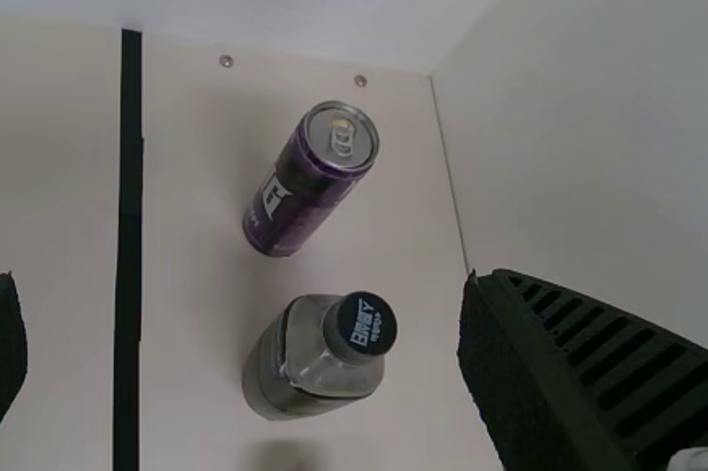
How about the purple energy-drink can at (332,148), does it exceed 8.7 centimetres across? No.
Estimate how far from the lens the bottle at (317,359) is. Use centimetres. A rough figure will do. 38 centimetres.
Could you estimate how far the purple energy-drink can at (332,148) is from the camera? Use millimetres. 420 millimetres.
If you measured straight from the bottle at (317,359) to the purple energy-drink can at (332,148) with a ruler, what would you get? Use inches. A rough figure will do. 5 inches.
